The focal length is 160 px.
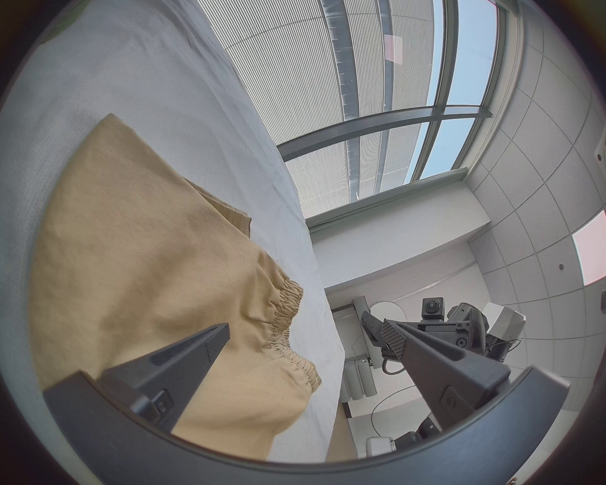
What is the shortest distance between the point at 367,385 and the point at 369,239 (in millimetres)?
1992

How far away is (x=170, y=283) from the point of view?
8.4 cm

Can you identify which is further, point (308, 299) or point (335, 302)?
point (335, 302)

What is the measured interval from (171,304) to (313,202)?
1.868m

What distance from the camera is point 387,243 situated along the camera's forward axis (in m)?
1.885

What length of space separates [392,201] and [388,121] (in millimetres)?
1071

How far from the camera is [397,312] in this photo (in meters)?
2.222

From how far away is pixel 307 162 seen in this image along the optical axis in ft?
4.536

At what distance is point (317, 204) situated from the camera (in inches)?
75.14

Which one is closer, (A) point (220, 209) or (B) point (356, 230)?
(A) point (220, 209)

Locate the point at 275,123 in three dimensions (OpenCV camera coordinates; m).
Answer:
(-0.208, -0.895, 1.062)

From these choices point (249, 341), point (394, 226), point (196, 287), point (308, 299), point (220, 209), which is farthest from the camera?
point (394, 226)

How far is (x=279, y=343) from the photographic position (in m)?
0.178

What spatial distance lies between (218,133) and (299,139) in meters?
1.182

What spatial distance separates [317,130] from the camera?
120.6cm

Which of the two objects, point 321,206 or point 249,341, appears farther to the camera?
point 321,206

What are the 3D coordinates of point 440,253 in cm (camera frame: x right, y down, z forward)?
(229.9, 18.9, 223.8)

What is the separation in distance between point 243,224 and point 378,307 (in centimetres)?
264.1

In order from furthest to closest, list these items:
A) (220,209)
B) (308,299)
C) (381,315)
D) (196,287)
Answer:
(381,315) → (308,299) → (220,209) → (196,287)

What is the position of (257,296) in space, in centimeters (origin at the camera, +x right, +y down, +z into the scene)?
(-4.9, 5.9, 17.0)

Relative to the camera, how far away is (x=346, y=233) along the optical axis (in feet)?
6.680

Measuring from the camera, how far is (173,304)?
82 millimetres

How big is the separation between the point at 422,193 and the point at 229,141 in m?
2.465
